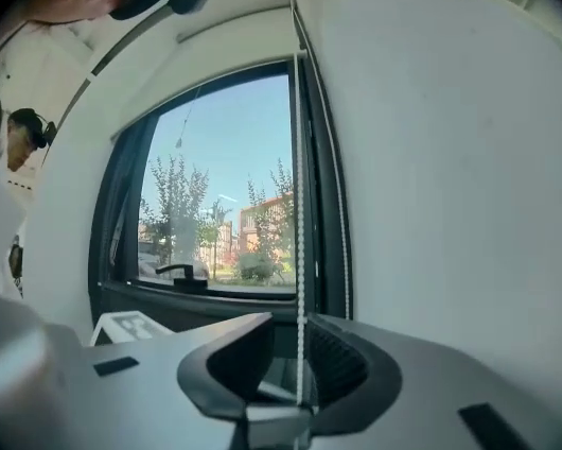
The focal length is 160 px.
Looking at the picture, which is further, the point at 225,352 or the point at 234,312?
the point at 234,312

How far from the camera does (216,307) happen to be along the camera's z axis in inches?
10.25

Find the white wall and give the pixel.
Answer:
[461, 179]

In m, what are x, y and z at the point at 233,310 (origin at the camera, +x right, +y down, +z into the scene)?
(-0.084, 0.146, 0.251)

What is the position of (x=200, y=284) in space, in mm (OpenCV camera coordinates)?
(-215, 156, 387)

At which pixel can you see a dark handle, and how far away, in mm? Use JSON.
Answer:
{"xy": [187, 273], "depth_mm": 405}

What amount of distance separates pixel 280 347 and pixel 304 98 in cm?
52.4

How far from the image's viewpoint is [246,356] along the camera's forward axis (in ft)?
0.214

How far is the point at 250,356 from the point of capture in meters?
0.068

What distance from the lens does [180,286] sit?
39.0cm

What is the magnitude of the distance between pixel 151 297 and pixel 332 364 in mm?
426

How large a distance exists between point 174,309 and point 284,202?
35.5 cm

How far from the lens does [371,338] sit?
0.184ft

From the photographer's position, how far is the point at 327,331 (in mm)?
71

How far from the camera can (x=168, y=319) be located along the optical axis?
0.286m

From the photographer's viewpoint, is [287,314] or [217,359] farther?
[287,314]

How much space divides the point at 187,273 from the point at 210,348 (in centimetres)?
43.5

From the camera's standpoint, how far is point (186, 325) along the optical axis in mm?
275
